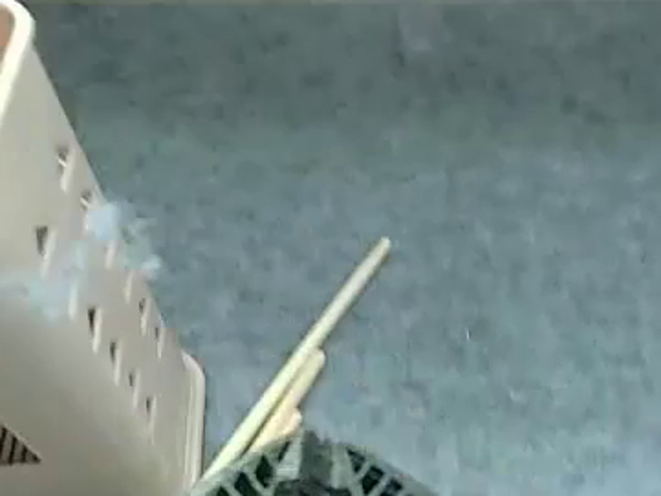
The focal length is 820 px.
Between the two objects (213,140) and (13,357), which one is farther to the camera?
(213,140)

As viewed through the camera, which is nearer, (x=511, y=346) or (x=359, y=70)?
(x=511, y=346)

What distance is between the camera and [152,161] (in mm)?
387

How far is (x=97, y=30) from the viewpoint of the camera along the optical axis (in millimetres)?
462

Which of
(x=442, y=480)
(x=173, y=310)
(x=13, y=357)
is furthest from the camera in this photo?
(x=173, y=310)

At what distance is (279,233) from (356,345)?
0.221 ft

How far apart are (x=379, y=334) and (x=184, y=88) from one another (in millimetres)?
182

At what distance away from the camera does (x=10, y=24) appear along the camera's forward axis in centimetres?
19.2

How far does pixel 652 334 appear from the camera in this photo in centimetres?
29.3

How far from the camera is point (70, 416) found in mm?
213

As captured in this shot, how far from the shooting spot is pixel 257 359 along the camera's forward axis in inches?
12.14

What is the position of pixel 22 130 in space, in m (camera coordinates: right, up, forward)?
(-0.064, 0.024, 0.178)

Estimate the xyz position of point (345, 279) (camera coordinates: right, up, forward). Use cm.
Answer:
(0.6, -1.2, 32.8)

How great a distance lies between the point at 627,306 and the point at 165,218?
19.4 centimetres

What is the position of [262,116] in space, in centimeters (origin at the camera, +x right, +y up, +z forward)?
(-3.2, 6.2, 39.9)

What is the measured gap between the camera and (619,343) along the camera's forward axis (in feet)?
0.958

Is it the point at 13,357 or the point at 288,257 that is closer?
the point at 13,357

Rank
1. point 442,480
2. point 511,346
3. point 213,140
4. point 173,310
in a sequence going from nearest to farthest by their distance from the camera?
point 442,480
point 511,346
point 173,310
point 213,140

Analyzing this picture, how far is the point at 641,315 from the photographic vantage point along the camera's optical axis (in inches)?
11.76

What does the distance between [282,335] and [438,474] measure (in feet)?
0.269

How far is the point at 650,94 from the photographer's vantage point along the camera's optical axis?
37.6cm

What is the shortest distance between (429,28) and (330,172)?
0.366 feet

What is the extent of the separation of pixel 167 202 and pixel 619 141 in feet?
0.656
